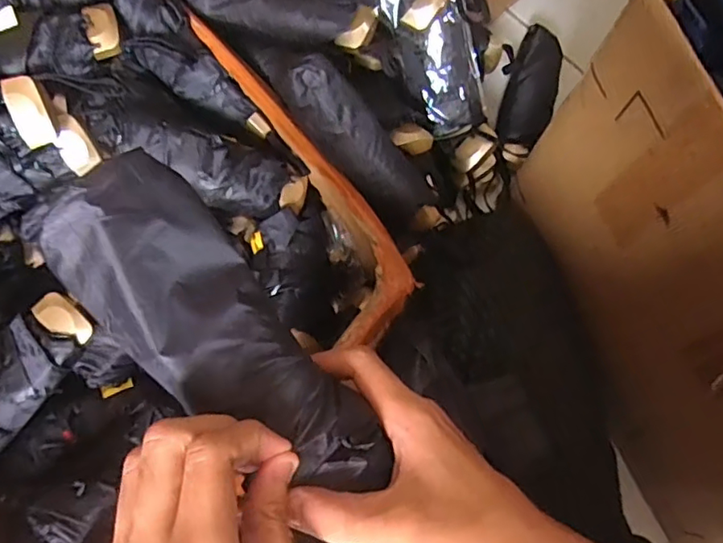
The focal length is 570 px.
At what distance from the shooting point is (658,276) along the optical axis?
0.419 metres

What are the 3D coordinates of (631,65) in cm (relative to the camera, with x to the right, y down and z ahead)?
(17.8, -13.5, 37.8)

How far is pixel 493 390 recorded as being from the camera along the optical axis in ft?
1.578

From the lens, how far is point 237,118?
0.530 m

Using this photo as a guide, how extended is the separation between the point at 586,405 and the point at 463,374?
0.120 m

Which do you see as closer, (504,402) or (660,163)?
(660,163)

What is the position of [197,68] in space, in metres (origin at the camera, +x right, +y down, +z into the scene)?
(-0.146, -0.181, 0.512)

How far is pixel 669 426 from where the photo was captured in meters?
0.478

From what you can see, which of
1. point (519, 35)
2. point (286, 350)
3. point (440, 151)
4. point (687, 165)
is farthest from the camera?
point (519, 35)

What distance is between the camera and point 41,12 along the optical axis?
465 millimetres

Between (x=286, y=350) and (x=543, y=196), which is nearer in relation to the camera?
(x=286, y=350)

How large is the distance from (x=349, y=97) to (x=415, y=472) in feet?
0.947

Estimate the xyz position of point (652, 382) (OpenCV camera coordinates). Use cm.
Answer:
(24.1, 9.2, 47.6)

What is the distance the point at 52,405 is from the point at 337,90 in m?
0.359

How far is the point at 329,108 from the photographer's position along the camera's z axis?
1.419 ft

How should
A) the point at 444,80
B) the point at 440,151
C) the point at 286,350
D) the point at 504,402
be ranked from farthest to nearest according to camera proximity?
the point at 440,151 → the point at 444,80 → the point at 504,402 → the point at 286,350

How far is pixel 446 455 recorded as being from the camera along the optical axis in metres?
0.258

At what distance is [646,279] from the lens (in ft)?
1.428

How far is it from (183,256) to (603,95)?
1.062 feet

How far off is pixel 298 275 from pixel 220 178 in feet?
0.364

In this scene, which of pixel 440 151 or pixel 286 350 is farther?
pixel 440 151

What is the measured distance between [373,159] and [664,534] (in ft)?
1.546

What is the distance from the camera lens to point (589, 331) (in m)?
0.547
